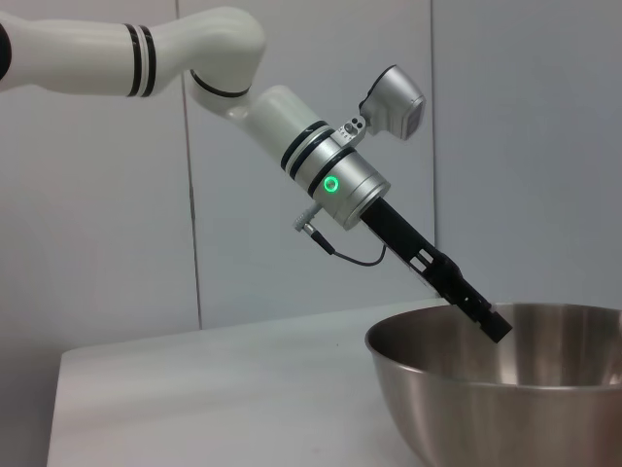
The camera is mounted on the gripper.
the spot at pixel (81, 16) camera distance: 78 centimeters
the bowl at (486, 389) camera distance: 36 centimeters
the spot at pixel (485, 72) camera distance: 85 centimeters
